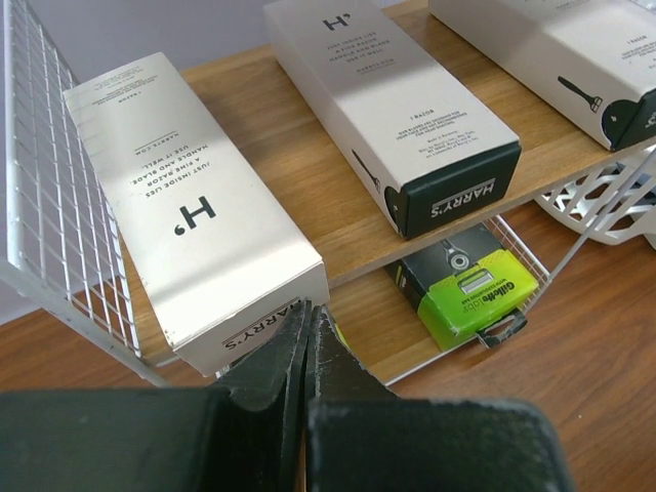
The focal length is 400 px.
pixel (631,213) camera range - 46.9 centimeters
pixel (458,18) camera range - 25.5 centimeters
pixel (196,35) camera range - 34.6 centimeters
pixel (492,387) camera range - 38.2 centimeters
